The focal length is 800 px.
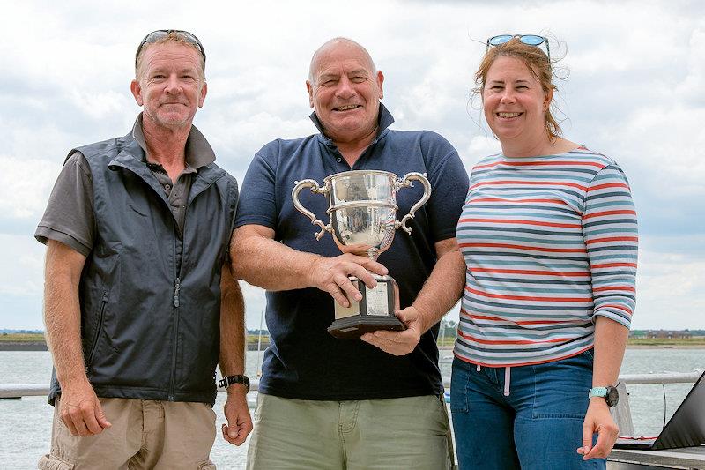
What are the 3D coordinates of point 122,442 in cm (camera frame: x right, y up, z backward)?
(-68, -61, -236)

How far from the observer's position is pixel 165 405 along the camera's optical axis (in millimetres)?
2434

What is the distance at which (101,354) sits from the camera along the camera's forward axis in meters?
2.37

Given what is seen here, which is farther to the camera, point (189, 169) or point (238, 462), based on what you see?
point (238, 462)

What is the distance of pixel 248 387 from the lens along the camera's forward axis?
2752 millimetres

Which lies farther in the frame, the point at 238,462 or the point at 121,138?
the point at 238,462

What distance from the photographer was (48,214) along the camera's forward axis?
7.86 feet

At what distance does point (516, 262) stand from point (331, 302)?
661 millimetres

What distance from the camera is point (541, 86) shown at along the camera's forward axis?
2354 mm

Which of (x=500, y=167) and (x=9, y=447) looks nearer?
(x=500, y=167)

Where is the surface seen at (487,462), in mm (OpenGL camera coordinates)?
(379, -637, -2254)

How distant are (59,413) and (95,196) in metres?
0.65

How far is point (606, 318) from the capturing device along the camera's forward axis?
6.89ft

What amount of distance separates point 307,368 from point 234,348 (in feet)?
0.98

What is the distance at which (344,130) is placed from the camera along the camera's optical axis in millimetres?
2695

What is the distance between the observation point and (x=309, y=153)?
279 cm

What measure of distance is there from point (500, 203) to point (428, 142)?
1.77 feet

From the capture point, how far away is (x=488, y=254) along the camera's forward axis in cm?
232

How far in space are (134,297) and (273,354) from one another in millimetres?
538

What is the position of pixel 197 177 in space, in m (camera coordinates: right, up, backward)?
(-0.51, 0.19, -2.63)

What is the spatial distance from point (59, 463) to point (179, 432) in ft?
1.14
